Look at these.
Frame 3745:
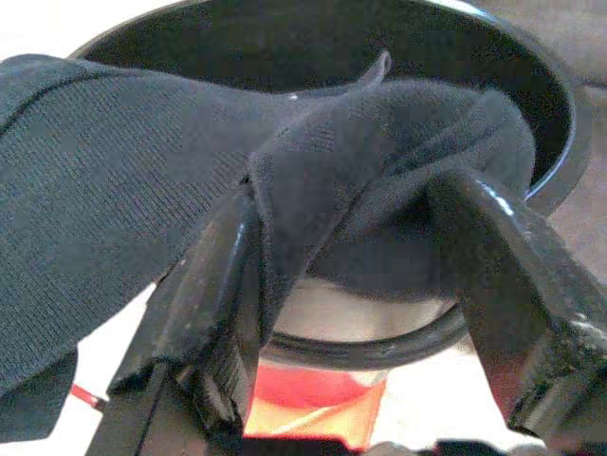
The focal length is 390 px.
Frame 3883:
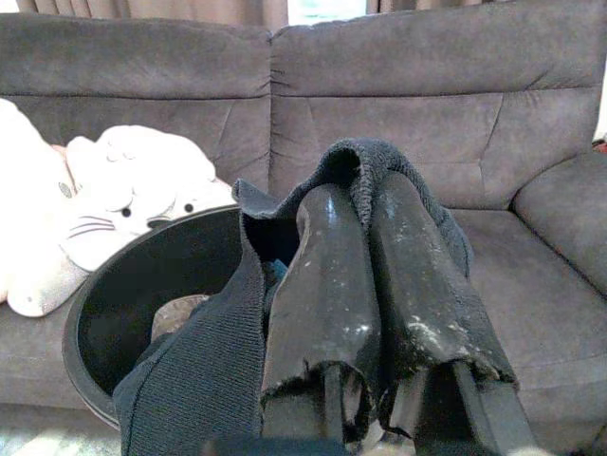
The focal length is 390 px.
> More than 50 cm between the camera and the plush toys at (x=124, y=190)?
Yes.
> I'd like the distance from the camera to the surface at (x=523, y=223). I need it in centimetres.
95
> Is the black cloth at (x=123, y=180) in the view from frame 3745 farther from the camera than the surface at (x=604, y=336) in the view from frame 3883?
No.
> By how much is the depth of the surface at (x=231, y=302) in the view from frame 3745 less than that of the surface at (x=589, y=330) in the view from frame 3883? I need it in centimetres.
61
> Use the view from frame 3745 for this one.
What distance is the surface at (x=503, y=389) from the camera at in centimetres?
7
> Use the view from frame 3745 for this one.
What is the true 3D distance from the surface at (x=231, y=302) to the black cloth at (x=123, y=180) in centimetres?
6
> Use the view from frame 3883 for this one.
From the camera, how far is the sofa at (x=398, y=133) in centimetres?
100
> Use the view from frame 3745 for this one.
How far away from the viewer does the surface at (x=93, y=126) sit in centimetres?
11
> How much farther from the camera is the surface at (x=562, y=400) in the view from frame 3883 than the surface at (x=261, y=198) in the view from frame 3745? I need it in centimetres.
59
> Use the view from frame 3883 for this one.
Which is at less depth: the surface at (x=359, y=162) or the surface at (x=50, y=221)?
surface at (x=359, y=162)
